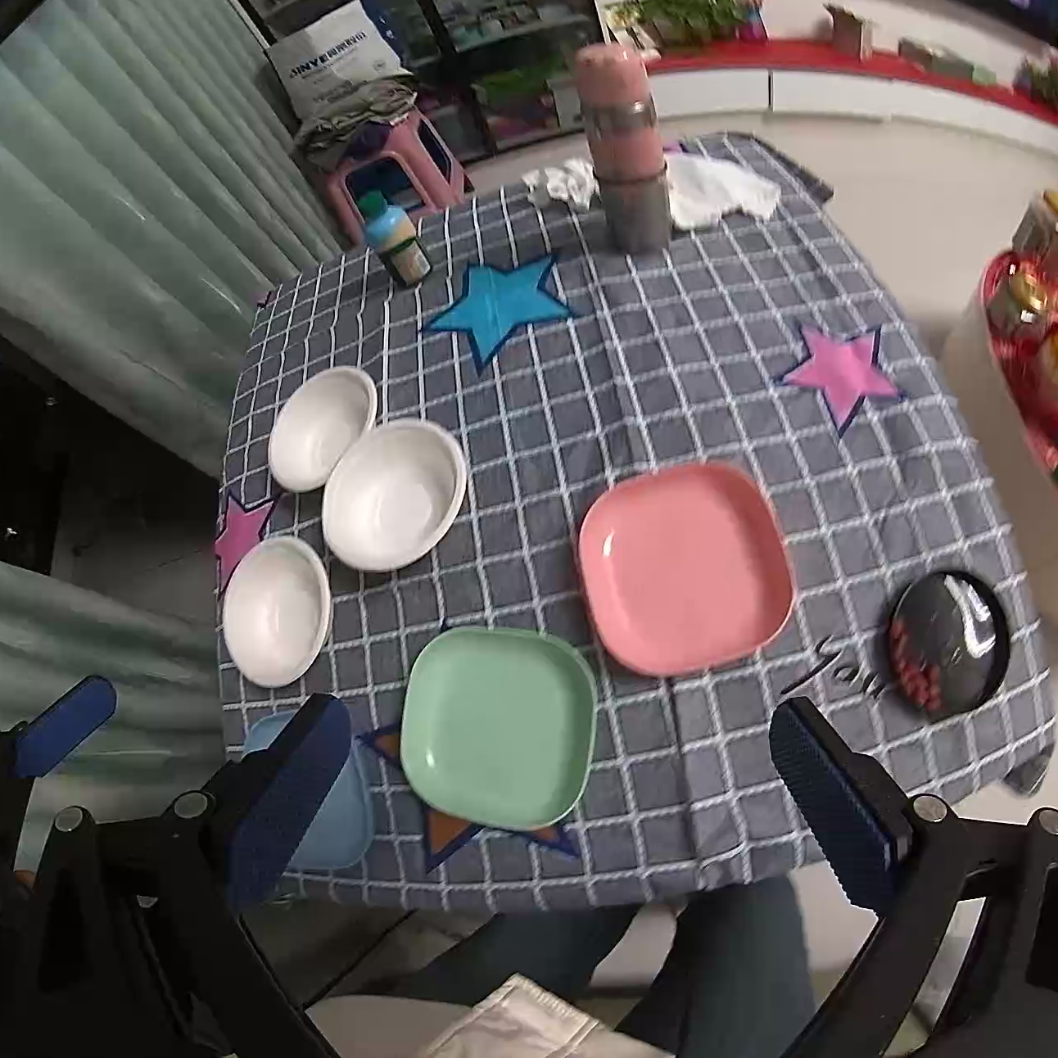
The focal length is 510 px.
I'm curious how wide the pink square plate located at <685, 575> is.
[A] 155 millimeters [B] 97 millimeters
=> A
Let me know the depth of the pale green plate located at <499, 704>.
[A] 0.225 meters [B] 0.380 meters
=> B
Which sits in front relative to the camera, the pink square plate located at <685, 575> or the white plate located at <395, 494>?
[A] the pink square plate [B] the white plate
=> A
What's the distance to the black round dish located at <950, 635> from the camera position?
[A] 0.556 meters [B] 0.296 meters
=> B
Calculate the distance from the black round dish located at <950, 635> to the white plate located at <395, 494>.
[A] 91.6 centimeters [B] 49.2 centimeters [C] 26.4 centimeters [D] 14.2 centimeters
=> B
